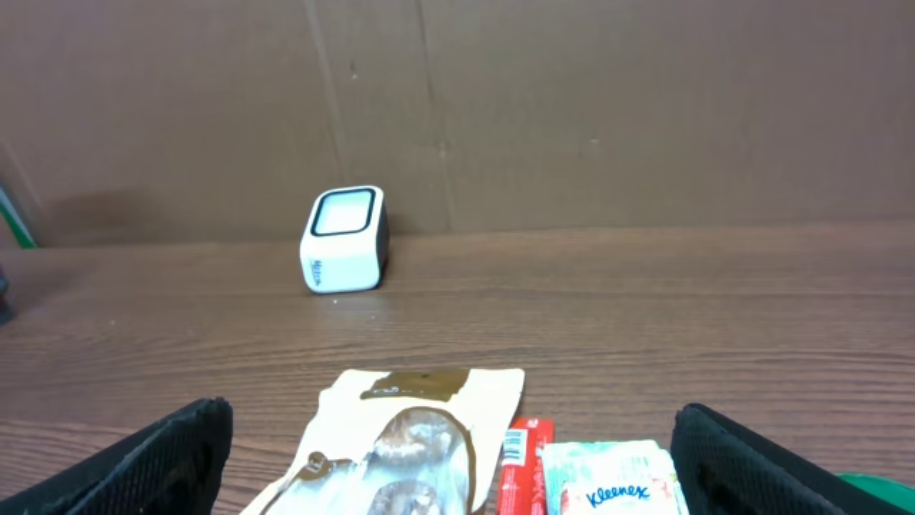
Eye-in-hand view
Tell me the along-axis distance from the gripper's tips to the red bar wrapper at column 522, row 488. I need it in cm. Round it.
About 12 cm, forward only.
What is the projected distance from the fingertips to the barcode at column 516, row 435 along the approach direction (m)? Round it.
That'd be 0.16 m.
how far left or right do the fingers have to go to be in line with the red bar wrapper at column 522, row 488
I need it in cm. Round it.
Should be 4 cm right.
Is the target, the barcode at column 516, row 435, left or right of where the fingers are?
From what I can see, right.
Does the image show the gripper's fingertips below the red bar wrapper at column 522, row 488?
No.
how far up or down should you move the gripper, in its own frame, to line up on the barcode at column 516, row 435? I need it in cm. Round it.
It's 17 cm down in the gripper's frame.
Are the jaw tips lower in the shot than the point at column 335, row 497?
No.
